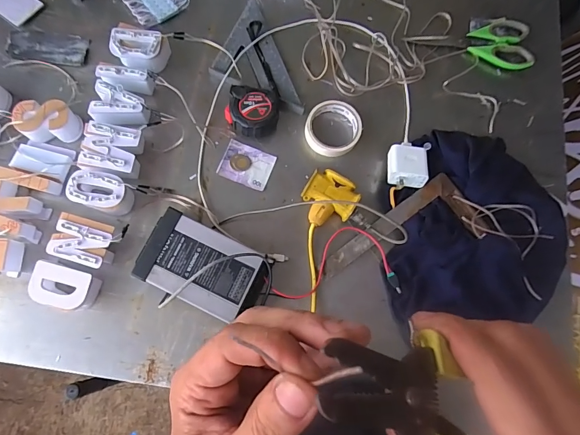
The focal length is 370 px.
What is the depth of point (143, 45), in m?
0.60
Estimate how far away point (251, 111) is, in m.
0.59
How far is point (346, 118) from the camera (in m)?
0.60
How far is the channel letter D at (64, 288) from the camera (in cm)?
53.4
